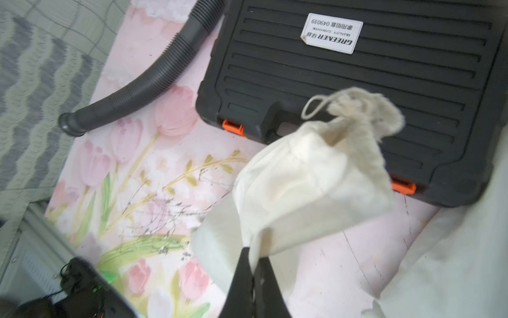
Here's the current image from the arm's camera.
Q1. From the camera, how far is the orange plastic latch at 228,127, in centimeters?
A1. Around 27.2 centimeters

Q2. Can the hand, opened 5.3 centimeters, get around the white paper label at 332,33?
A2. Yes

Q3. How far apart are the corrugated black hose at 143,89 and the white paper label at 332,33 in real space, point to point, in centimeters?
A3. Around 34.5 centimeters

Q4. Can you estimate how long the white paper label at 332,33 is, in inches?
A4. Around 2.7 inches

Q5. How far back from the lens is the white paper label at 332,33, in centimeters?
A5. Around 23.1 centimeters

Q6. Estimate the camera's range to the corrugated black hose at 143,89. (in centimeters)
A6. Around 35.5 centimeters

